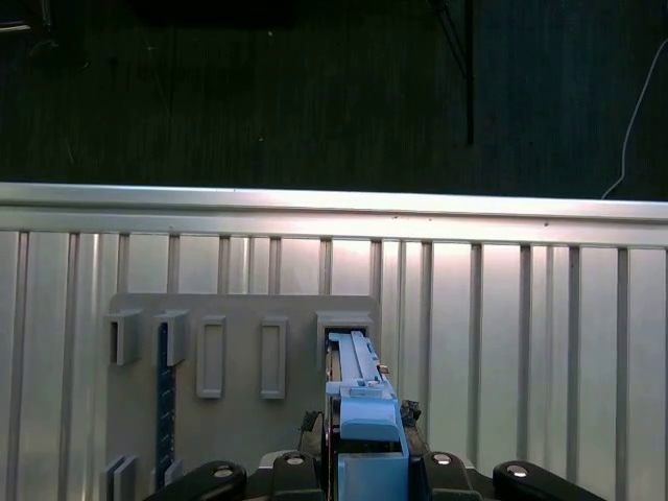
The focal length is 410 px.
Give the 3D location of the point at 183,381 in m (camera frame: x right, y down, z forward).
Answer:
(-0.114, 0.095, 0.309)

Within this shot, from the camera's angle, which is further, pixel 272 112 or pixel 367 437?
pixel 272 112

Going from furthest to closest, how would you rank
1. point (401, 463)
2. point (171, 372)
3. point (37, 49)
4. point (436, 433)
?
point (37, 49) > point (436, 433) > point (171, 372) > point (401, 463)

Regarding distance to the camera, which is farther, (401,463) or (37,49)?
(37,49)

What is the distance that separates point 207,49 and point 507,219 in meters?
1.099

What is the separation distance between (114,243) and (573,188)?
3.921ft

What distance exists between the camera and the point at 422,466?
11.0 cm

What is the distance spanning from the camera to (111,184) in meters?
1.138

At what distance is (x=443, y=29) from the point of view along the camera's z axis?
1146 mm

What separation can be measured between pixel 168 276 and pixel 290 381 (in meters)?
0.125

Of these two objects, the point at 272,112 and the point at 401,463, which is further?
the point at 272,112

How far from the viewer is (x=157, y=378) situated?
285mm

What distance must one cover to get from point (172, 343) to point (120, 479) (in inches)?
4.04

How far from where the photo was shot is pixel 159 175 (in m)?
1.136

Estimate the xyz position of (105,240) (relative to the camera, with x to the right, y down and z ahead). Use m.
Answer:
(-0.178, -0.011, 0.320)

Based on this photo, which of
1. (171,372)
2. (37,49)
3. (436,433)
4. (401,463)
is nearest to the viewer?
(401,463)

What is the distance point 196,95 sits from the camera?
1142 mm

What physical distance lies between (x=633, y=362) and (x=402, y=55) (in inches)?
41.11

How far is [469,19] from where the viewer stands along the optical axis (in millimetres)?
989

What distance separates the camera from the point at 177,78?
3.748 ft

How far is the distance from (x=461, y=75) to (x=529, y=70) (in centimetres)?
19.4

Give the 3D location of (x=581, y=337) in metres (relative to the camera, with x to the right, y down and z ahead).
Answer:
(0.197, 0.066, 0.326)

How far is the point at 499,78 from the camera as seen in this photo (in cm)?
114.7
